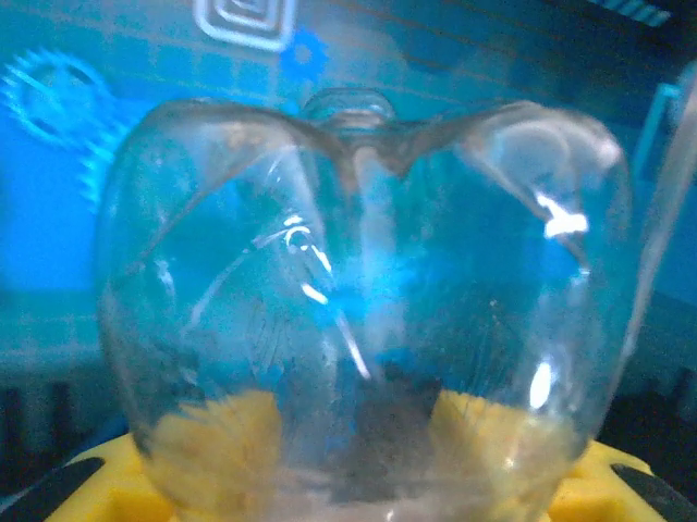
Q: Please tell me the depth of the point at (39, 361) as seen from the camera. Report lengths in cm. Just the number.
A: 43
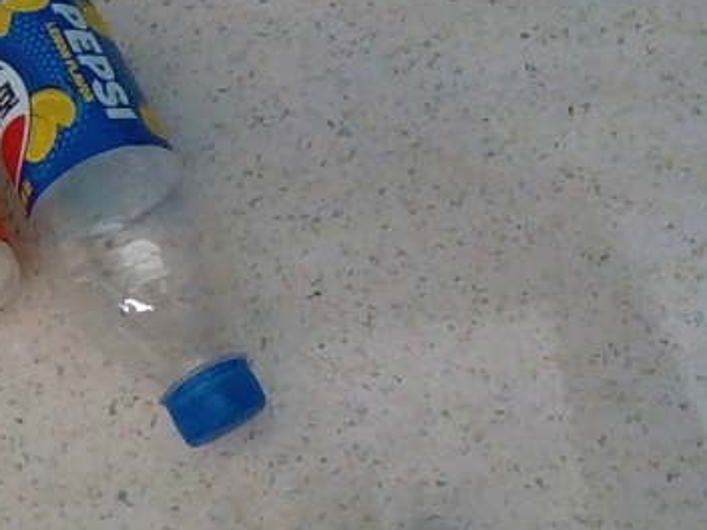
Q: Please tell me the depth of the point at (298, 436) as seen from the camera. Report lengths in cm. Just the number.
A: 29
